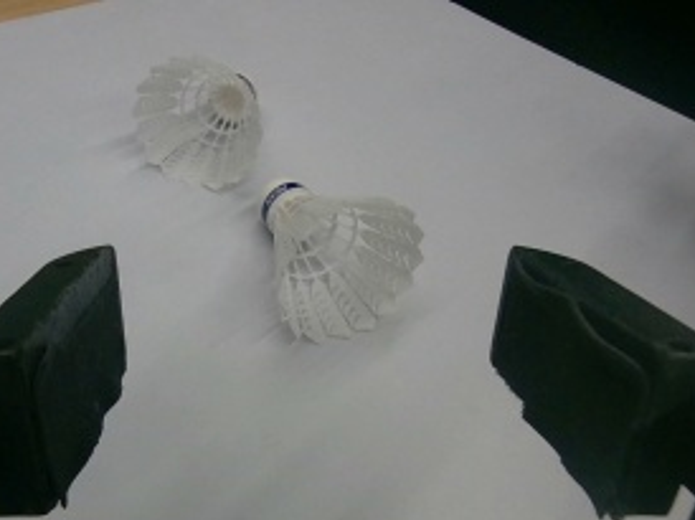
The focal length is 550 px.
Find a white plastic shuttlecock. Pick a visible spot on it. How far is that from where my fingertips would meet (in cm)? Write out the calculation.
Where the fingertips would meet: pixel (295, 280), depth ~ 10.8 cm
White plastic shuttlecock: pixel (194, 112), depth ~ 28.1 cm
Forward = object depth - fingertip depth = 28.1 - 10.8 = 17.3 cm
Right of the fingertips ~ -4.4 cm
Down from the fingertips ~ -9.4 cm
Distance = sqrt(forward**2 + right**2 + down**2) = sqrt(17.3**2 + (-4.4)**2 + (-9.4)**2) = 20.2 cm
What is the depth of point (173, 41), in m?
0.38
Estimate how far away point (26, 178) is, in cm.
26.7
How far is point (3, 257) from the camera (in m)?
0.23
